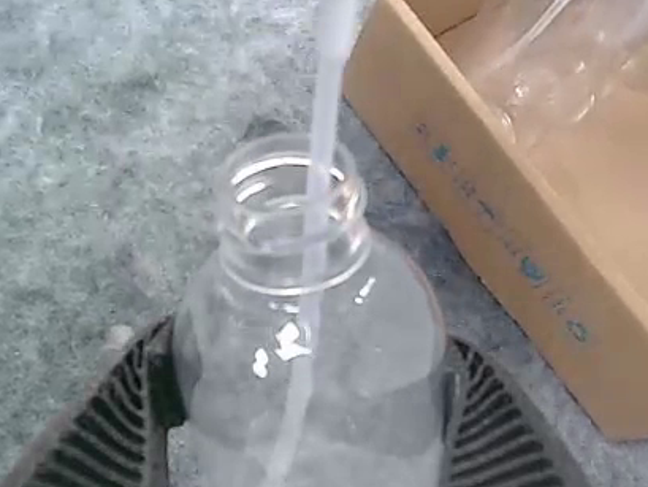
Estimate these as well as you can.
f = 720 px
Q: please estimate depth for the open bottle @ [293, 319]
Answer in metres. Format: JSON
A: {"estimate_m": 0.116}
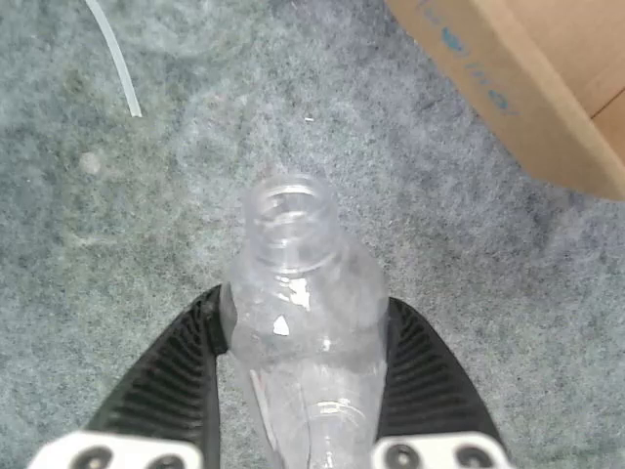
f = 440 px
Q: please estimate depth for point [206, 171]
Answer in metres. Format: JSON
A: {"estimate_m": 0.166}
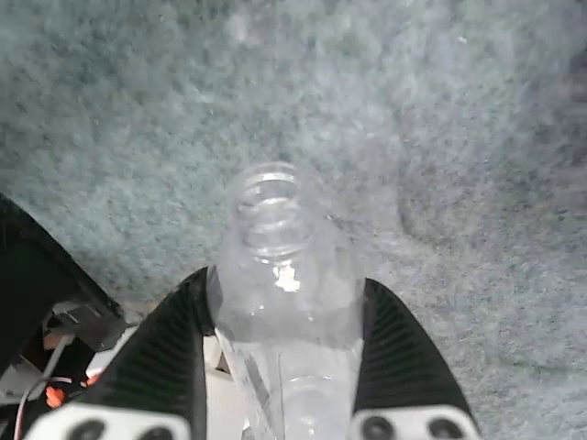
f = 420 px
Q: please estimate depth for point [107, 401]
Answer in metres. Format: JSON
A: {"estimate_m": 0.080}
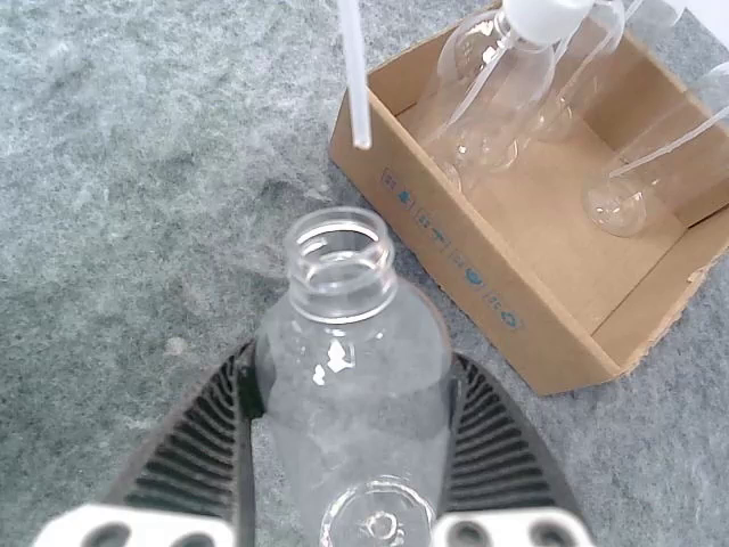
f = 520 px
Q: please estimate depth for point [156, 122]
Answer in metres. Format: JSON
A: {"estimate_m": 0.246}
